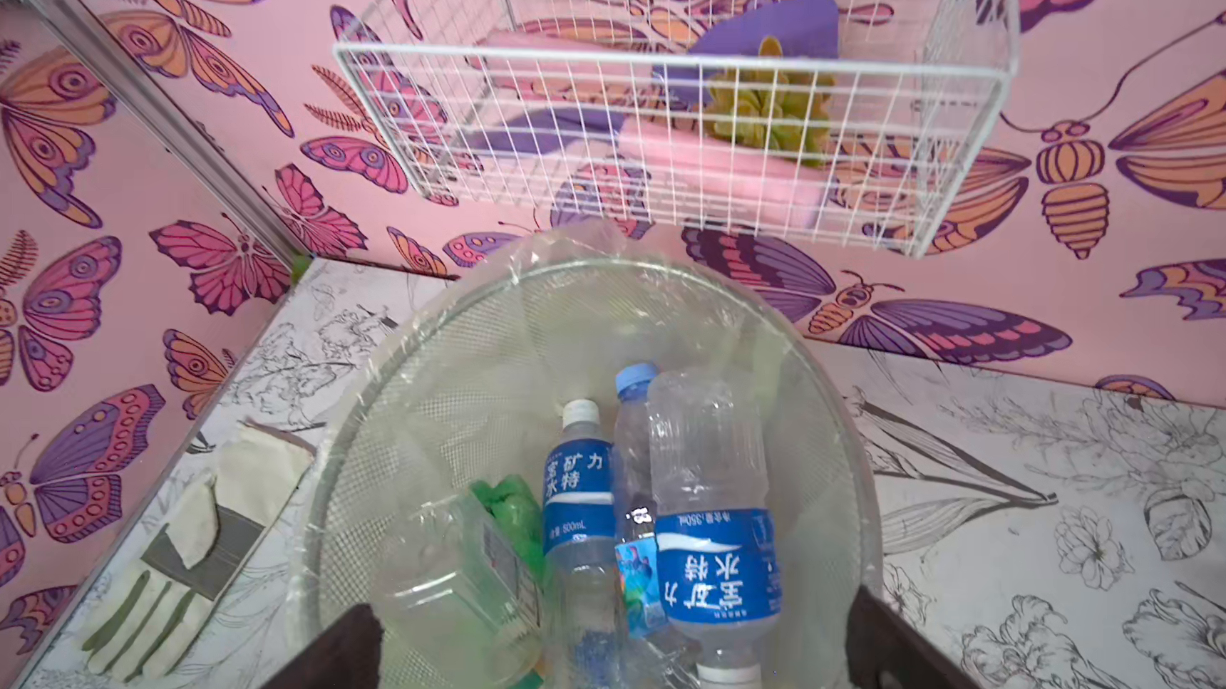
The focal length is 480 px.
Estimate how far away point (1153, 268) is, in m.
0.378
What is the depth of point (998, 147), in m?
0.342
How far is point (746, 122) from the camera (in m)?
0.223
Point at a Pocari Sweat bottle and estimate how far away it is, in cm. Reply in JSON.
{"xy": [717, 536], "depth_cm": 23.3}
